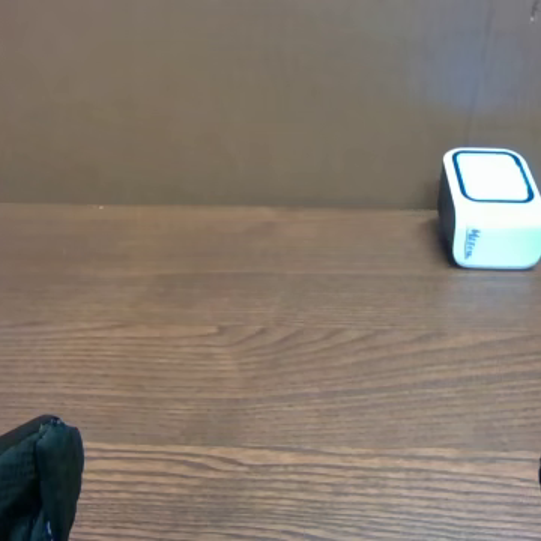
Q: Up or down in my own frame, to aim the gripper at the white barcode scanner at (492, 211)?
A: Down.
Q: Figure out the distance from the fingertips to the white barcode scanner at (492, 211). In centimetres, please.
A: 42.8 cm.
